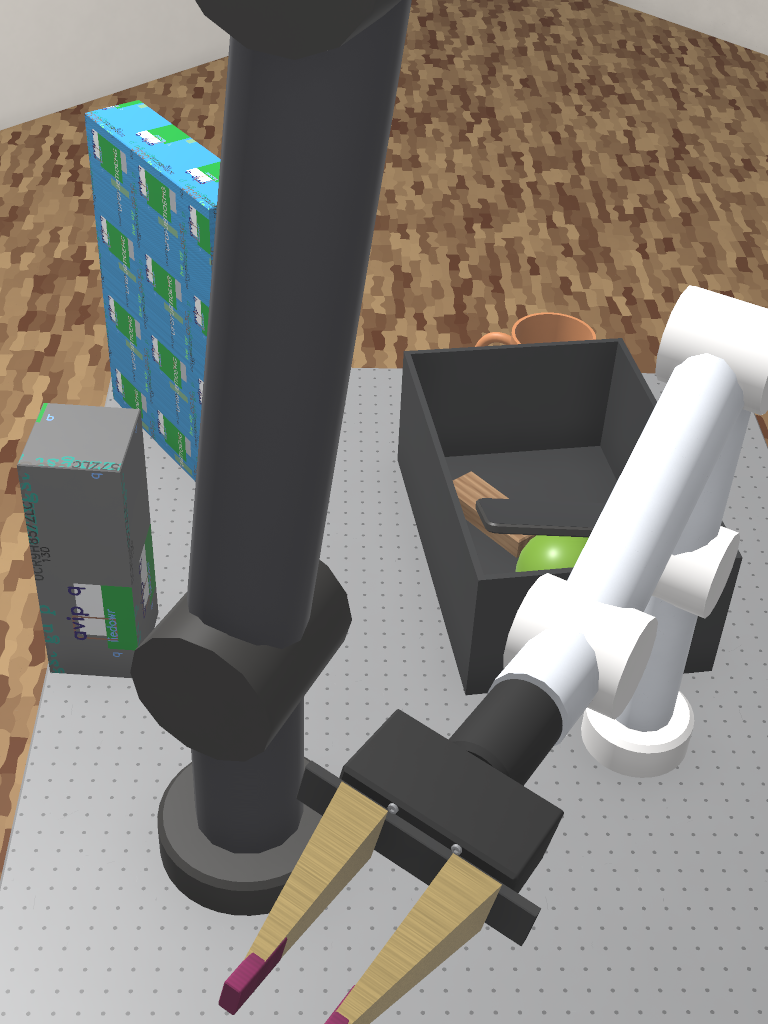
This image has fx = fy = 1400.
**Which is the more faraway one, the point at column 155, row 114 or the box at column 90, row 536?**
The point at column 155, row 114.

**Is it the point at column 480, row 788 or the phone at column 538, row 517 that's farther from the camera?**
The phone at column 538, row 517.

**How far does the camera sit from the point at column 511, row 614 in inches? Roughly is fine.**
Roughly 40 in.

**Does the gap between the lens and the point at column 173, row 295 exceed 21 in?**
Yes.

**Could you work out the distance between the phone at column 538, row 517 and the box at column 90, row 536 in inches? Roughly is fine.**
Roughly 14 in.

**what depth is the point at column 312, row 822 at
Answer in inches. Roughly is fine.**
Roughly 37 in.

